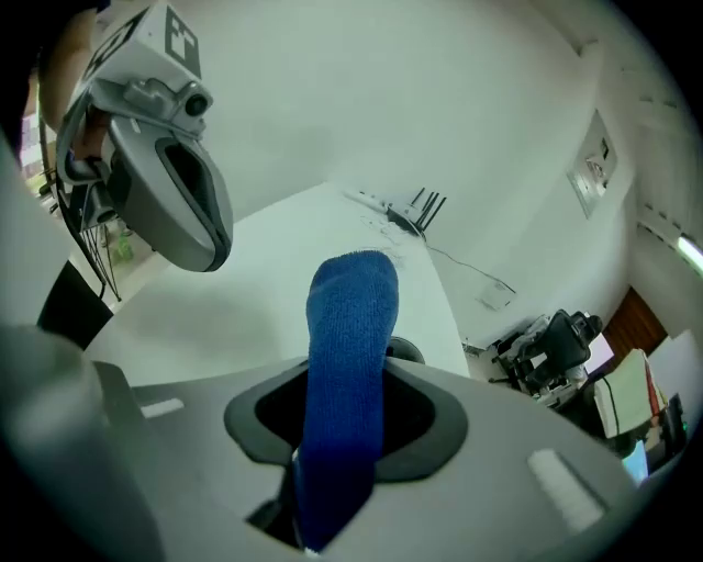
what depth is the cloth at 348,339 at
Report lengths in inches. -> Its depth is about 3.3 in.
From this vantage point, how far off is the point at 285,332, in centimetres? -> Its depth is about 22.0 cm.
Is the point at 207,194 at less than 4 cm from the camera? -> No.
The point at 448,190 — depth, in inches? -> Maybe 31.9 in.
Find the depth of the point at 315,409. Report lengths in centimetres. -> It's roughly 7.1 cm from the lens.
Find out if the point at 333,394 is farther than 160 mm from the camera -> No.
